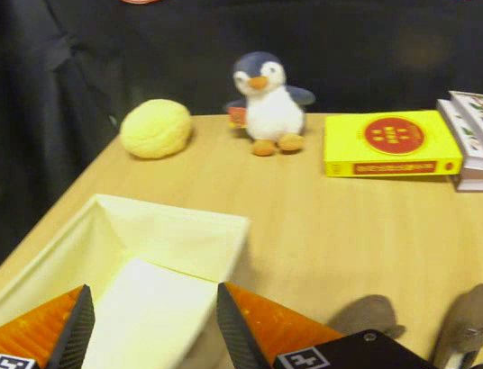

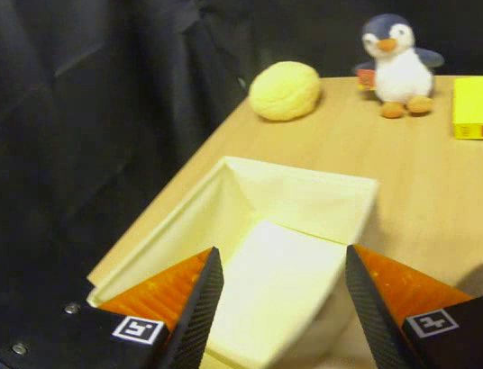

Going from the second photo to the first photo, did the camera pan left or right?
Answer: right
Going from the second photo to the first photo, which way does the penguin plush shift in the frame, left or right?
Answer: left
